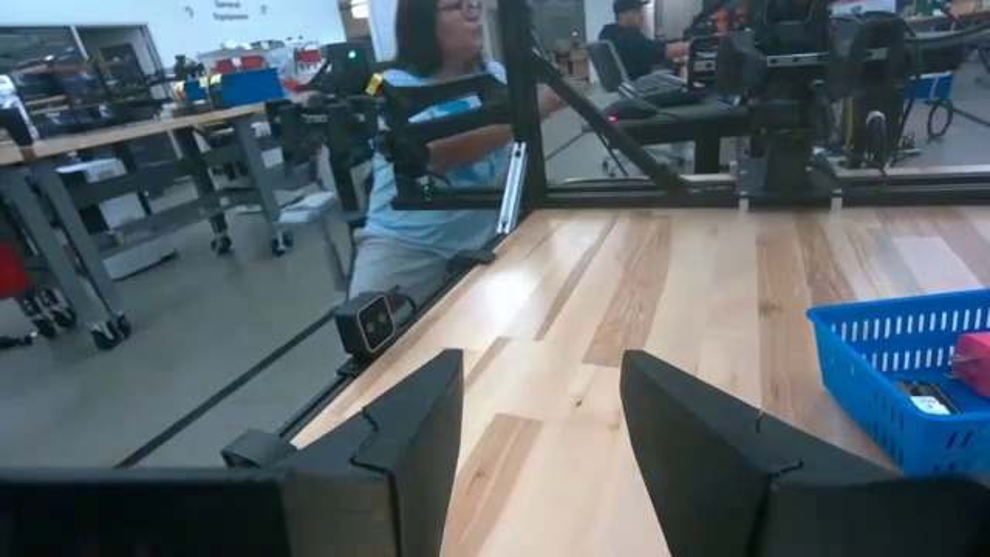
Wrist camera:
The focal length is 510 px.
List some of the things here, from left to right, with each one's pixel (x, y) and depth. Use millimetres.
1. wooden workbench: [48, 149], 2405 mm
2. blue plastic bin: [259, 85], 3129 mm
3. small black electronic device: [365, 324], 455 mm
4. wooden workbench: [546, 468], 322 mm
5. small black electronic device: [631, 109], 1114 mm
6. blue plastic basket: [863, 348], 341 mm

